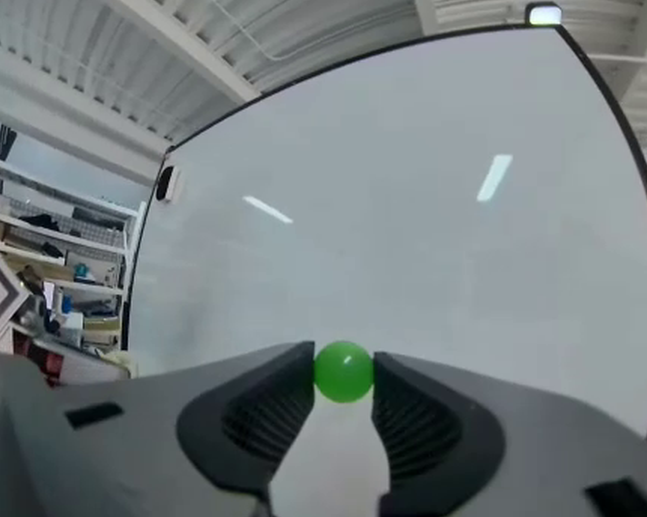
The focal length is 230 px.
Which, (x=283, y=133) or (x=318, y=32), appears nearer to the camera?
(x=283, y=133)

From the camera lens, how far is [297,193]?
0.363m

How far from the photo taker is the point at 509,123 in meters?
0.211

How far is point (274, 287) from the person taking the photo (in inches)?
13.92

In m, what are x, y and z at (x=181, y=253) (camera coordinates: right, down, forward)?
(-0.351, -0.007, 0.521)

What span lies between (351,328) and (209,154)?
56.7cm

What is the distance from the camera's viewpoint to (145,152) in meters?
2.430

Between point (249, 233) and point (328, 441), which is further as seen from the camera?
point (249, 233)

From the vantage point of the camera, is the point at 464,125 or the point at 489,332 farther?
the point at 464,125

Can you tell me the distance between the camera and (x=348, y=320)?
28.7 centimetres

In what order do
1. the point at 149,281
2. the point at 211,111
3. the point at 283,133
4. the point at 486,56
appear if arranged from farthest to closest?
the point at 211,111
the point at 149,281
the point at 283,133
the point at 486,56

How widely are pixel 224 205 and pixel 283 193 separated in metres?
0.163

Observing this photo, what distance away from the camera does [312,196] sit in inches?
13.63

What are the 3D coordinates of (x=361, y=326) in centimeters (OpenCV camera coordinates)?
(4.7, 8.5, 27.7)

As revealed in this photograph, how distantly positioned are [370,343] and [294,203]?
0.239m

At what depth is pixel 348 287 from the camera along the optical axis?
293mm

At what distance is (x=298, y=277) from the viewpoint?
334mm

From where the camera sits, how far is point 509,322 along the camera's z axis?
0.195m

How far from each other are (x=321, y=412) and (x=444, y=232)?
0.932ft

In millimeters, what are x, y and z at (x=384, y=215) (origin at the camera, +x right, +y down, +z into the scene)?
(79, -55, 283)

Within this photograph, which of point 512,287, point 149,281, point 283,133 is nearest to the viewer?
point 512,287

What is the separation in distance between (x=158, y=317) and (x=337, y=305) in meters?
0.525

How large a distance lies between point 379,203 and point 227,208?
320 millimetres
